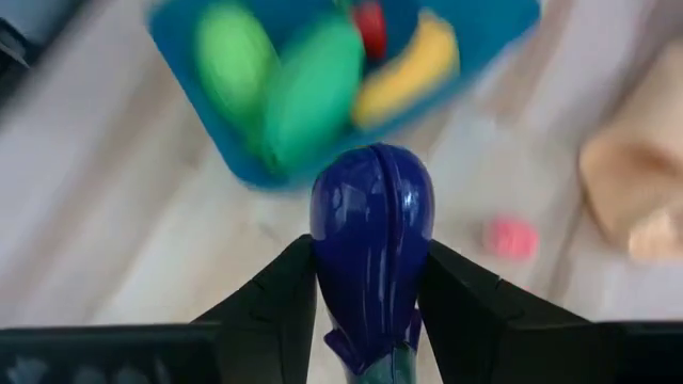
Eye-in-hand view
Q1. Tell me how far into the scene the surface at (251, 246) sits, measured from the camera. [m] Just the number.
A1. 0.221

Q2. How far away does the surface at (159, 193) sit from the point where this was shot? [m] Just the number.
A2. 0.229

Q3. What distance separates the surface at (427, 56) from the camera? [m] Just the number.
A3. 0.215

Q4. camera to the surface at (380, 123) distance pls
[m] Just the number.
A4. 0.209

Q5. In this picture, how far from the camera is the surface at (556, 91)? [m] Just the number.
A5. 0.242

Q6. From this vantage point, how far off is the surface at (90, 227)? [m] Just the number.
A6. 0.224

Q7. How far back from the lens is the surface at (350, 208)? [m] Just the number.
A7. 0.081

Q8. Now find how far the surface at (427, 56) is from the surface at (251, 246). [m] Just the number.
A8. 0.163

